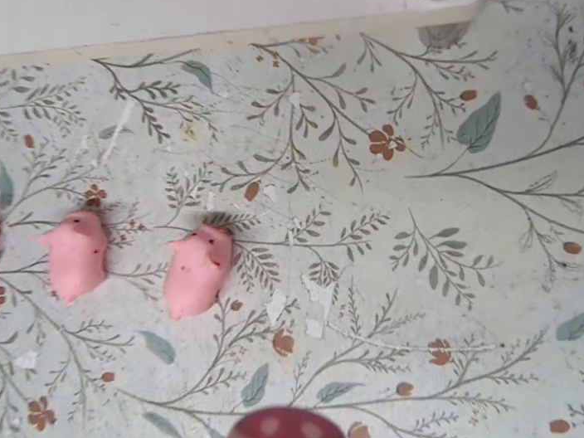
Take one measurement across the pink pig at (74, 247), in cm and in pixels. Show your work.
True size ≈ 4.1 cm
Endpoints: (66, 218), (88, 292)
Size in pixels = √((88 - 66)² + (292 - 218)²) = 77 px
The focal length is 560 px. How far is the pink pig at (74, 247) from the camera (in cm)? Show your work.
Depth = focal length · true size / size in pixels = 560 · 4.1 / 77 = 29.8 cm
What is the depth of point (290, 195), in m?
0.314
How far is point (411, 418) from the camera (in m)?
0.278
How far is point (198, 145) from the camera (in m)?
0.334
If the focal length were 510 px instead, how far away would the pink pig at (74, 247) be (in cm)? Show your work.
Depth = focal length · true size / size in pixels = 510 · 4.1 / 77 = 27.2 cm
